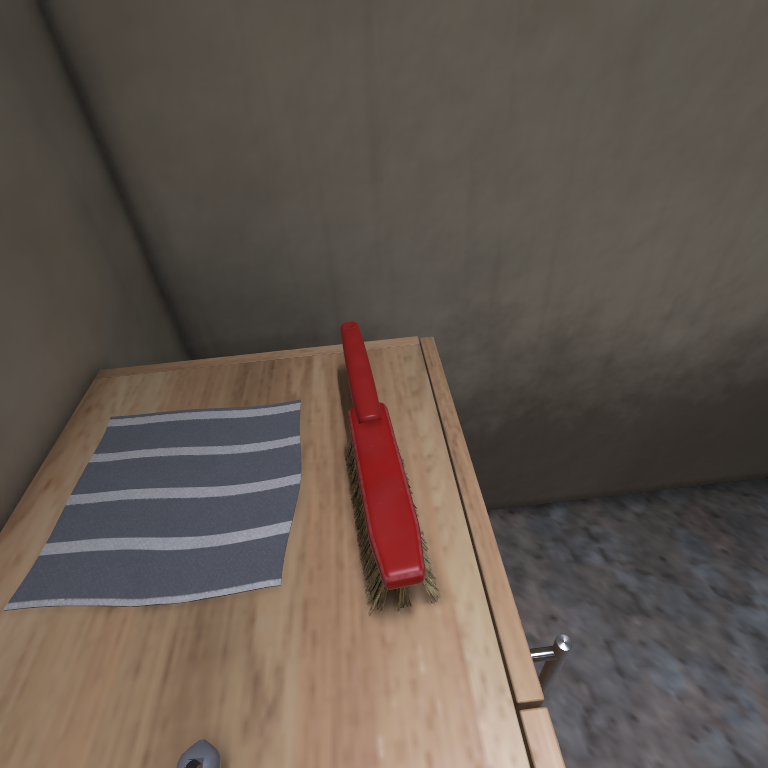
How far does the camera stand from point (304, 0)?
554 millimetres

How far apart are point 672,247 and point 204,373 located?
0.809 m

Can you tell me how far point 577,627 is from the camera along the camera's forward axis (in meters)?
1.052

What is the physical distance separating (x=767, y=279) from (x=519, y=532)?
794mm

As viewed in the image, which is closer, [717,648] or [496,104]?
[496,104]

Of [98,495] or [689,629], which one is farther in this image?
[689,629]

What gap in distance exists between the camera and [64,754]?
275mm

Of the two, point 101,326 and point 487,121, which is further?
point 487,121

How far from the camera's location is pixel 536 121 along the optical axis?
0.664 meters

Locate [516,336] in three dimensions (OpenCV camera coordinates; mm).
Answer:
(263, -94, 910)

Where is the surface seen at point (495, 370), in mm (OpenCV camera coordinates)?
(234, -28, 963)

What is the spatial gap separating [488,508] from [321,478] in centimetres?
97.5

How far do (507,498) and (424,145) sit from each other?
937 millimetres

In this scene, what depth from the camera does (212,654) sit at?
0.312 metres

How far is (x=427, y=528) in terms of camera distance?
1.227 ft

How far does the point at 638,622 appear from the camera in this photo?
1.051 m

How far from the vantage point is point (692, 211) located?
2.541 ft

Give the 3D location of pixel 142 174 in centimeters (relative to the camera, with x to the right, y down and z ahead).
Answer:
(-34.8, -30.2, 66.1)

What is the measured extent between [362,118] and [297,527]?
21.90 inches

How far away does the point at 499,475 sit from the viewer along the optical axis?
1197 mm

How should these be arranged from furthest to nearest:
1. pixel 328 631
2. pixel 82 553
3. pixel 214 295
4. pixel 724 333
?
pixel 724 333 > pixel 214 295 > pixel 82 553 > pixel 328 631

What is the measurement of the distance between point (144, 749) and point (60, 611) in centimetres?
12.8

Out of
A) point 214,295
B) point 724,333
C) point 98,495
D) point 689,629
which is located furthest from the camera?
point 689,629
